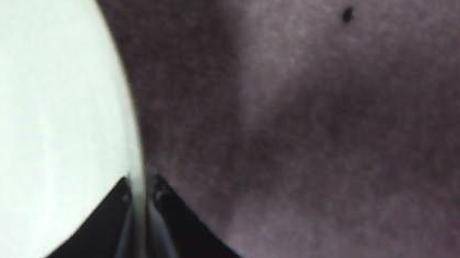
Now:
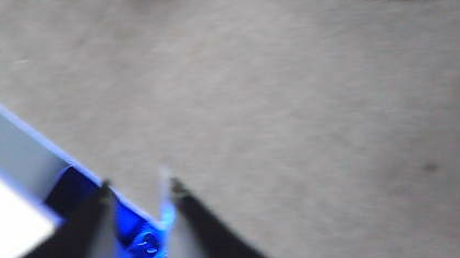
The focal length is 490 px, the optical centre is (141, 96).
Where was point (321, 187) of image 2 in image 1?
out of view
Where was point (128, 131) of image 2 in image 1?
out of view
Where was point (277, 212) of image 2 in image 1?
out of view
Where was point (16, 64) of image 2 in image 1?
out of view
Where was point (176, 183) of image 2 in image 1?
on the gripper
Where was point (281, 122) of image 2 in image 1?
out of view
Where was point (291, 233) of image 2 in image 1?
out of view
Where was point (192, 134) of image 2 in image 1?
out of view
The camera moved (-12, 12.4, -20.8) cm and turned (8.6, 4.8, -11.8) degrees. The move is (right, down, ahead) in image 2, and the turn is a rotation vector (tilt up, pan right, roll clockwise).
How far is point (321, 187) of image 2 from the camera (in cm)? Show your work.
In image 1: out of view, so can't triangulate
Depth ≈ 32.0 cm
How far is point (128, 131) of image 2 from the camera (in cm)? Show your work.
In image 1: out of view, so can't triangulate
Depth ≈ 36.6 cm
